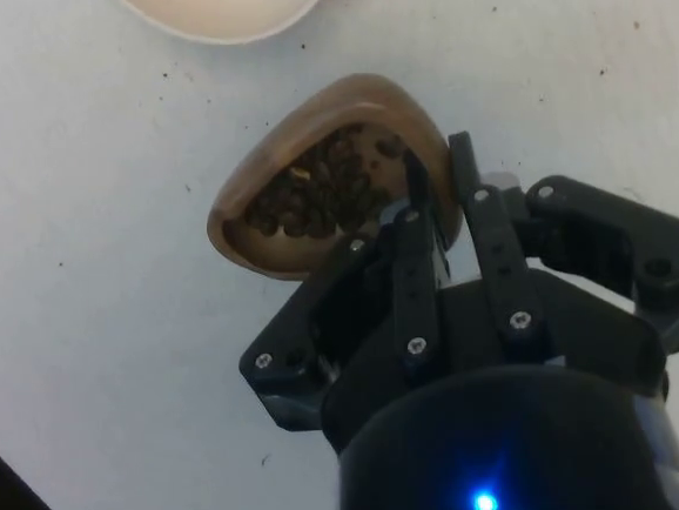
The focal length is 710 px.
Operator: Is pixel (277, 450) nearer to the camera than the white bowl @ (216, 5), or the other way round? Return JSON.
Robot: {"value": "white bowl @ (216, 5)"}
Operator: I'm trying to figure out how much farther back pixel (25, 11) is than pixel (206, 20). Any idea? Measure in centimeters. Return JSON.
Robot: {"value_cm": 5.5}
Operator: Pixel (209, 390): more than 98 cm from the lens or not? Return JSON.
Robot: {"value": false}
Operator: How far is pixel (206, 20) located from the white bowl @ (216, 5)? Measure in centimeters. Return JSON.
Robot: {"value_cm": 1.4}
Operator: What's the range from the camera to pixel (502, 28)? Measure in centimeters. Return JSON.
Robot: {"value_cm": 35.9}
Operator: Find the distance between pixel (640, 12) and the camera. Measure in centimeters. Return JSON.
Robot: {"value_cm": 34.5}
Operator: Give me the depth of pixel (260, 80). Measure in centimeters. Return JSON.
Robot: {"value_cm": 39.3}
